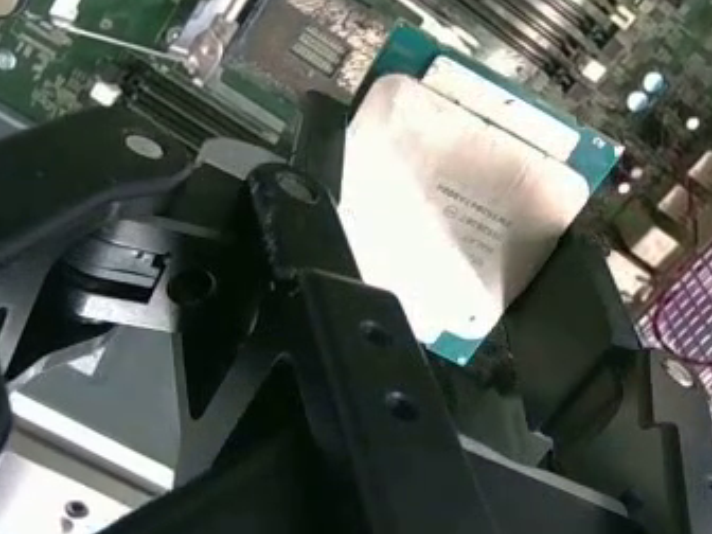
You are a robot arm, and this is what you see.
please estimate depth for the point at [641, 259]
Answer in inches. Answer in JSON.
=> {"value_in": 13.3}
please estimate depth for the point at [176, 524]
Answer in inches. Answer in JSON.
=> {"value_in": 2.7}
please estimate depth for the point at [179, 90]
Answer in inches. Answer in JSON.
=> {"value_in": 13.2}
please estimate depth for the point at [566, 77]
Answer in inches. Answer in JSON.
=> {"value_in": 12.4}
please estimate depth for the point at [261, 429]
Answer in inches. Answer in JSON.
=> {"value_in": 3.7}
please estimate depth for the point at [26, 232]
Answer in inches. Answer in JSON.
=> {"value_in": 3.4}
